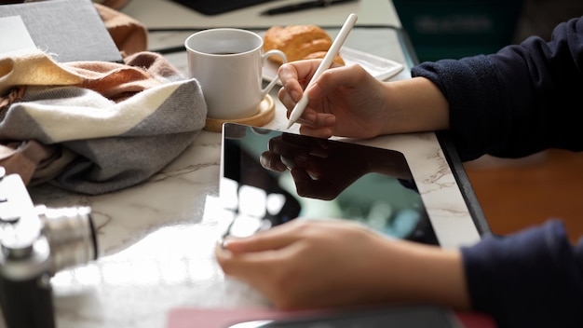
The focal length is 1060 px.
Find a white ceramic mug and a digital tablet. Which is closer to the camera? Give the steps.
White ceramic mug: pixel (229, 71), depth ~ 118.3 cm
Digital tablet: pixel (316, 184), depth ~ 107.0 cm
Comparison: 107.0 < 118.3
Answer: digital tablet
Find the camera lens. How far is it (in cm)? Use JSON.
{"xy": [69, 236], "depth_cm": 93.3}
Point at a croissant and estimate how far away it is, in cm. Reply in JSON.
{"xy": [298, 43], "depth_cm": 134.6}
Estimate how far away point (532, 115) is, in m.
1.214
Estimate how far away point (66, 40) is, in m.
1.253
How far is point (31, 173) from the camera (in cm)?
104.1
